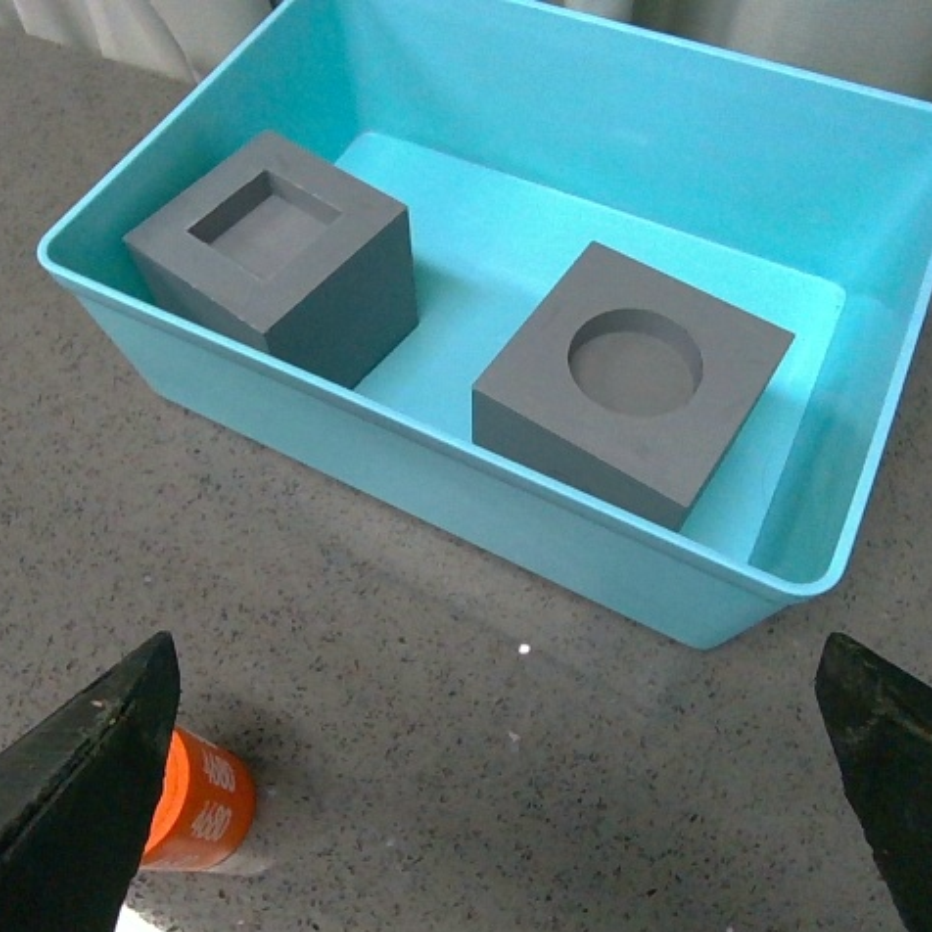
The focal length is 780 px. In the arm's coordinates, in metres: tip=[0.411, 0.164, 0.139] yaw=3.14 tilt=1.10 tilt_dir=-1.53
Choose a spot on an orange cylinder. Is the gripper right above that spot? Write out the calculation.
Orange cylinder: pixel (202, 821)
Where the gripper would land: (483, 866)
Error right in the picture: about -0.090 m
Error up in the picture: about 0.006 m
Picture right, in the arm's axes = (cos(yaw), sin(yaw)) = (cos(3.14), sin(3.14)) = (-1.000, 0.002)
Picture up, in the arm's axes = (-sin(yaw), cos(yaw)) = (-0.002, -1.000)
Move = error right * picture right + error up * picture up = -0.090 * (-1.000, 0.002) + 0.006 * (-0.002, -1.000) = (0.090, -0.006) m
New position = tip + move = (0.411, 0.164) + (0.090, -0.006) = (0.501, 0.158) m
Length of the move = sqrt(0.090^2 + (-0.006)^2) = 0.090 m
Lined up (within 0.02 m)? 0.090 >= 0.02, so no
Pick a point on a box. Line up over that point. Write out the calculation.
Box: pixel (537, 132)
Where the gripper would land: (483, 866)
Error right in the picture: about 0.040 m
Error up in the picture: about 0.355 m
Picture right, in the arm's axes = (cos(yaw), sin(yaw)) = (cos(3.14), sin(3.14)) = (-1.000, 0.002)
Picture up, in the arm's axes = (-sin(yaw), cos(yaw)) = (-0.002, -1.000)
Move = error right * picture right + error up * picture up = 0.040 * (-1.000, 0.002) + 0.355 * (-0.002, -1.000) = (-0.041, -0.355) m
New position = tip + move = (0.411, 0.164) + (-0.041, -0.355) = (0.370, -0.191) m
Length of the move = sqrt((-0.041)^2 + (-0.355)^2) = 0.357 m
Lined up already (within 0.02 m)? 0.357 >= 0.02, so no
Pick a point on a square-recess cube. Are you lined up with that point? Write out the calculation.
Square-recess cube: pixel (280, 253)
Where the gripper would land: (483, 866)
Error right in the picture: about -0.083 m
Error up in the picture: about 0.238 m
Picture right, in the arm's axes = (cos(yaw), sin(yaw)) = (cos(3.14), sin(3.14)) = (-1.000, 0.002)
Picture up, in the arm's axes = (-sin(yaw), cos(yaw)) = (-0.002, -1.000)
Move = error right * picture right + error up * picture up = -0.083 * (-1.000, 0.002) + 0.238 * (-0.002, -1.000) = (0.083, -0.238) m
New position = tip + move = (0.411, 0.164) + (0.083, -0.238) = (0.494, -0.074) m
Length of the move = sqrt(0.083^2 + (-0.238)^2) = 0.252 m
Lined up (within 0.02 m)? 0.252 >= 0.02, so no
